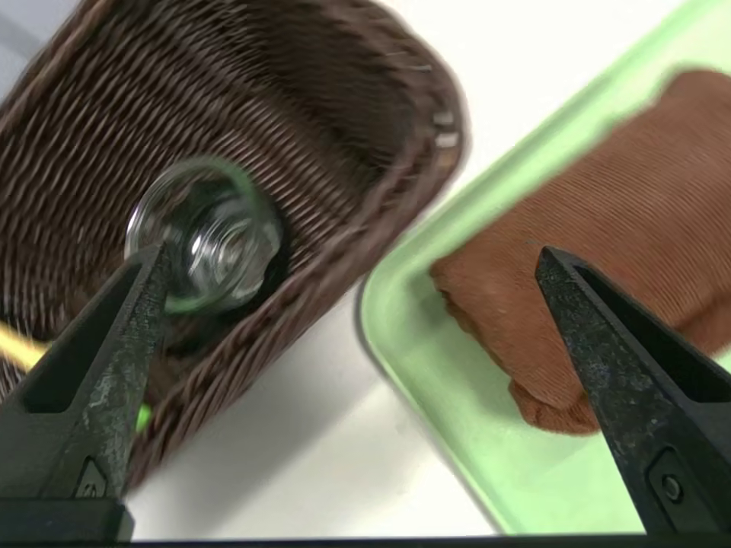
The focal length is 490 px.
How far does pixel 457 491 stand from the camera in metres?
0.22

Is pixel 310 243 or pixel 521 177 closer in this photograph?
pixel 521 177

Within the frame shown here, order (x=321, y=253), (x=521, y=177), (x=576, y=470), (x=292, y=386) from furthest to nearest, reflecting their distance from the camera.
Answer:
(x=292, y=386)
(x=521, y=177)
(x=576, y=470)
(x=321, y=253)

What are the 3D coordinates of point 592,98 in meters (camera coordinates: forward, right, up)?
(0.233, 0.102, 0.080)

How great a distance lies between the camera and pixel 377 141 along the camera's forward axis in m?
0.23

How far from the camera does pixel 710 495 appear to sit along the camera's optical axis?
7.3 cm

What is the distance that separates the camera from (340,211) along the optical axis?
257mm

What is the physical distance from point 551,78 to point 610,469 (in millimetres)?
177

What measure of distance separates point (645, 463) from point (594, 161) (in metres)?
0.12

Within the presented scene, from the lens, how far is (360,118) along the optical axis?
228 millimetres

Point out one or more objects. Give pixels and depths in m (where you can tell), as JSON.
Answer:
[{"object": "brown basket", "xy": [304, 100], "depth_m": 0.272}, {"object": "clear glass jar", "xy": [205, 231]}]

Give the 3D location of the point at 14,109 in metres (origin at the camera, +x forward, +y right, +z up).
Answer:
(0.228, -0.175, 0.082)

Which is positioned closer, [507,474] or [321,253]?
[321,253]

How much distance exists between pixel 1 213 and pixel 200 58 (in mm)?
141

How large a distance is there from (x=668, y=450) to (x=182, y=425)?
0.14 metres

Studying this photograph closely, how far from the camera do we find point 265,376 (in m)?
0.26

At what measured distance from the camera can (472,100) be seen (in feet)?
0.85

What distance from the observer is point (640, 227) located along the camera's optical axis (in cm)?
16.0
